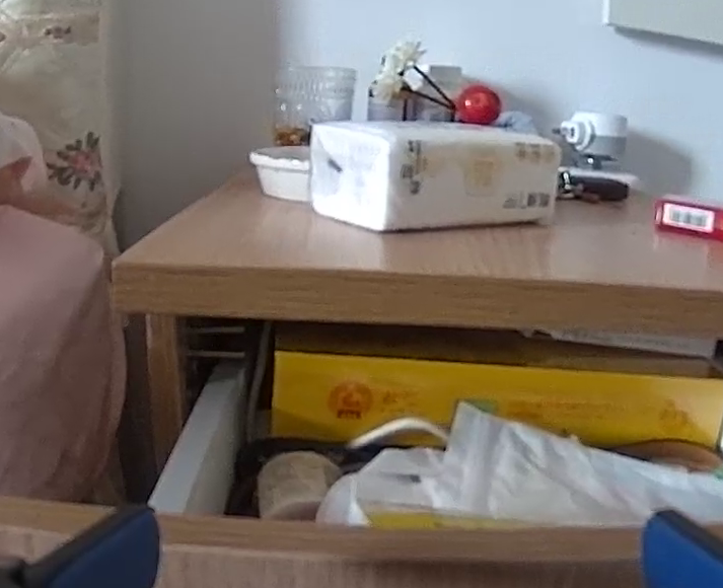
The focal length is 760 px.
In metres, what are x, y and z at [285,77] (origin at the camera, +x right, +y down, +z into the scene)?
(-0.066, -0.186, 0.625)

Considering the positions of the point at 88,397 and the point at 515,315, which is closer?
the point at 515,315

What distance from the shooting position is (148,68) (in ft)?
2.436

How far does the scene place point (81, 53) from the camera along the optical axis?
0.623 m

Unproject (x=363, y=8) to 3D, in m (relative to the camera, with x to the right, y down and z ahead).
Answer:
(-0.001, -0.296, 0.738)

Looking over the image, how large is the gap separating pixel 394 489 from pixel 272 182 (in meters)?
0.270

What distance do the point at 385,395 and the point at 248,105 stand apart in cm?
46.2

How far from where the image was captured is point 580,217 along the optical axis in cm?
52.8

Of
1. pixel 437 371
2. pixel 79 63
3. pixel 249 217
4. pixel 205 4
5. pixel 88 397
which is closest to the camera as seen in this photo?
pixel 437 371

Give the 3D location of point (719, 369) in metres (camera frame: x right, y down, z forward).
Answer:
(0.226, 0.046, 0.436)

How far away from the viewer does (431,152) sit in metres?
0.417

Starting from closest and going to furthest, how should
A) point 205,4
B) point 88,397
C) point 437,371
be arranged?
point 437,371 < point 88,397 < point 205,4

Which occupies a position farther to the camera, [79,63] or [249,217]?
[79,63]

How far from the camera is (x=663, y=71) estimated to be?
2.508ft

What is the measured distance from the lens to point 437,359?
39.4cm

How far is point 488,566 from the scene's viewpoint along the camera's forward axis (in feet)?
0.584

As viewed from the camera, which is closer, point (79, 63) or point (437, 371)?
point (437, 371)

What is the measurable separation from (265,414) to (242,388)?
0.063ft

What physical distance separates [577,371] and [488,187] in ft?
0.406

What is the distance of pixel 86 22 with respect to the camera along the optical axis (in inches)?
24.39

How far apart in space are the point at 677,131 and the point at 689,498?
550mm

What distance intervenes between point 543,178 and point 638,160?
0.385 metres

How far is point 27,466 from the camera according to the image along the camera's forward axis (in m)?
0.409
